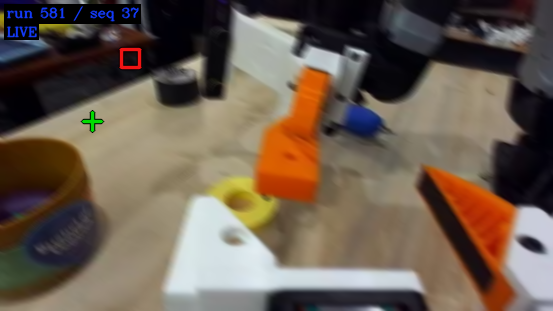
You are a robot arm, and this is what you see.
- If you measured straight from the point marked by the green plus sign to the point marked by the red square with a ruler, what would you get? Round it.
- 324 centimeters
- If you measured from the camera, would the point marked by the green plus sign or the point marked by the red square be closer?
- the point marked by the green plus sign
